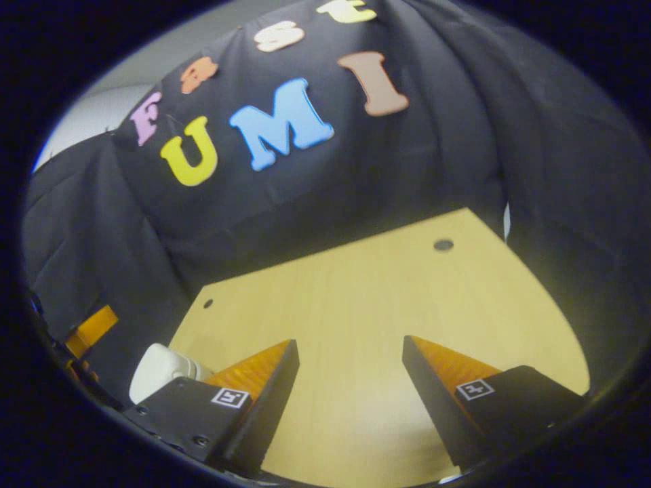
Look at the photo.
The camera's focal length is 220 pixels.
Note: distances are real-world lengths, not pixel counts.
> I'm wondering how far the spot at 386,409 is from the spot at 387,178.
~66.5 cm.
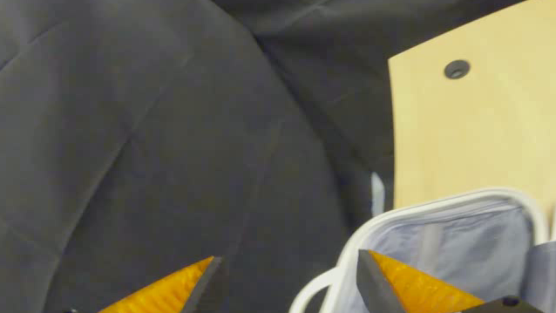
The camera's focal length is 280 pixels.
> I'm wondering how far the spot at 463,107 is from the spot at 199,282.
~52.0 cm.
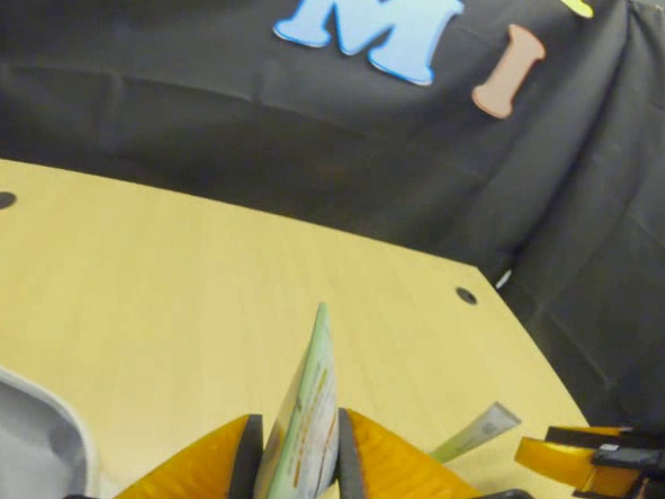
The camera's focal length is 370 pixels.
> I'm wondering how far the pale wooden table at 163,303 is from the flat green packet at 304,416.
~37.5 cm.
